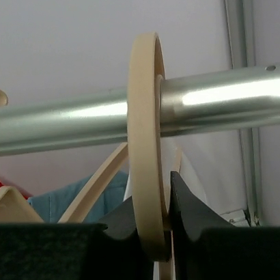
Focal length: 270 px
<question>Relative to the gripper, how far over to the left or right is the rail located at column 233, row 108?
A: 0.021 meters left B: 0.021 meters right</question>
<answer>B</answer>
